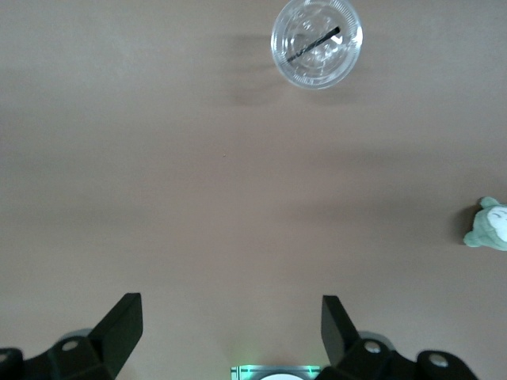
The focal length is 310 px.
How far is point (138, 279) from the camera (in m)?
0.588
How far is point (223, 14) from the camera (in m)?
0.446
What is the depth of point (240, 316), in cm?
61.5
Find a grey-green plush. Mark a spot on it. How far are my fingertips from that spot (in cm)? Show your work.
Where the fingertips would meet: at (235, 302), depth: about 16.4 cm
Grey-green plush: at (487, 225), depth: about 50.2 cm
Forward = object depth - fingertip depth = 50.2 - 16.4 = 33.8 cm
Right of the fingertips: about 39.5 cm
Down from the fingertips: about -0.3 cm
Straight-line distance = sqrt(forward^2 + right^2 + down^2) = sqrt(33.8^2 + 39.5^2 + (-0.3)^2) = 52.0 cm
